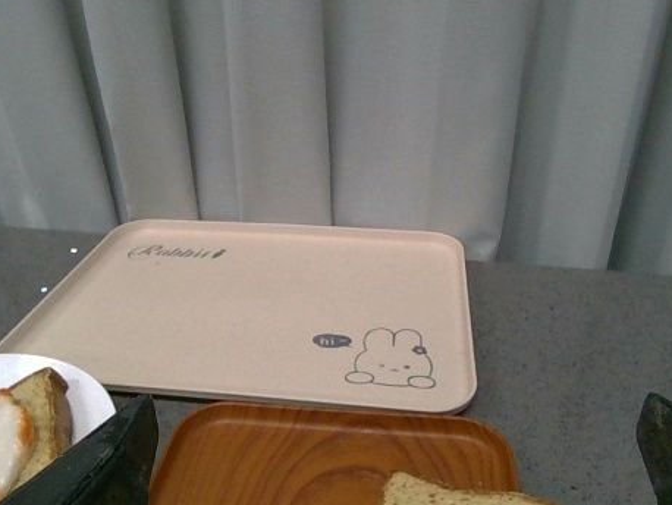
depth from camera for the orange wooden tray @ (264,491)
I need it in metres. 0.35 m
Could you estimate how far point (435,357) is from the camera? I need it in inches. 18 in
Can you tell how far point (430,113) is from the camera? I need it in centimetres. 55 cm
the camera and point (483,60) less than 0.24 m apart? No
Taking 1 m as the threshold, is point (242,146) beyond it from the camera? No
